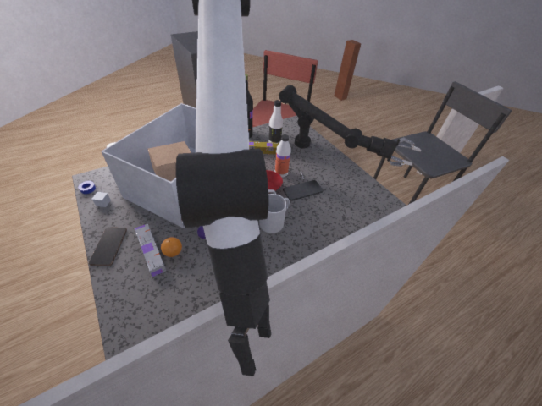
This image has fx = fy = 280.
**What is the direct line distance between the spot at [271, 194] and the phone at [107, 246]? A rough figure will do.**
0.57 metres.

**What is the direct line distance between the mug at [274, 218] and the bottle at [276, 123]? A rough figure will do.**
0.51 metres.

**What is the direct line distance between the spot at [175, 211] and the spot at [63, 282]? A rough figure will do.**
1.23 metres.

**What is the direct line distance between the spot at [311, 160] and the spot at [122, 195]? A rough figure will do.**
0.82 metres.

